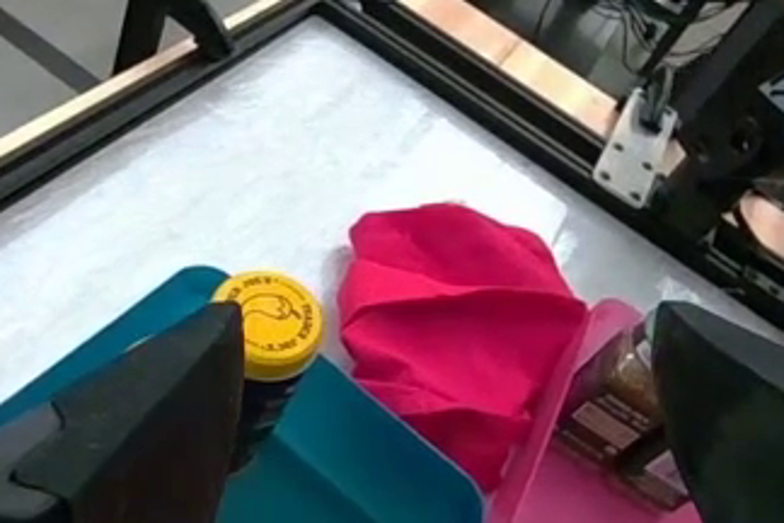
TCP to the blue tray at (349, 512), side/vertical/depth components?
1.1 inches to the left, then 9.0 inches down, then 9.0 inches forward
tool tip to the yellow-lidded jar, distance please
approximately 9.2 inches
